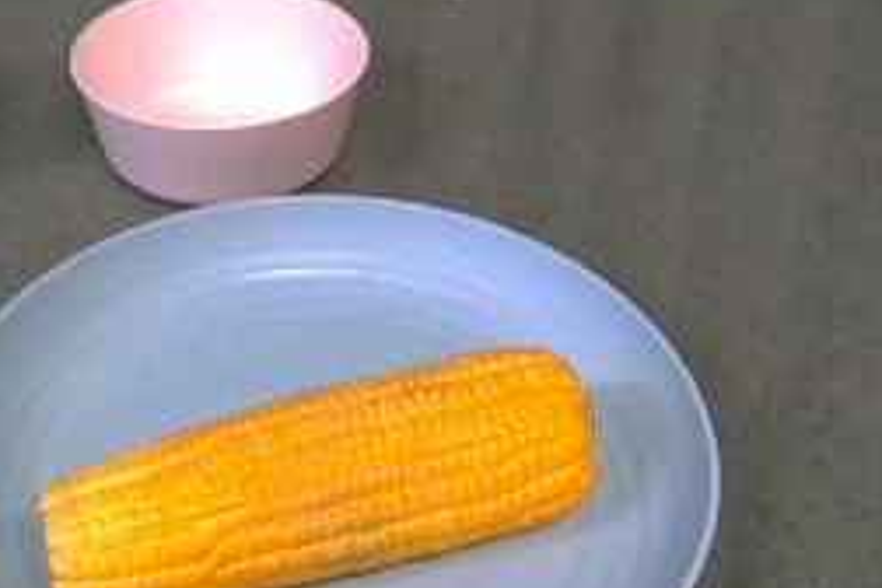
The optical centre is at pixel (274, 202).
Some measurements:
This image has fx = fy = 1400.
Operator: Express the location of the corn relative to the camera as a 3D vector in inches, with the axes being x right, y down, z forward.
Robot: (1.7, 2.7, 14.6)
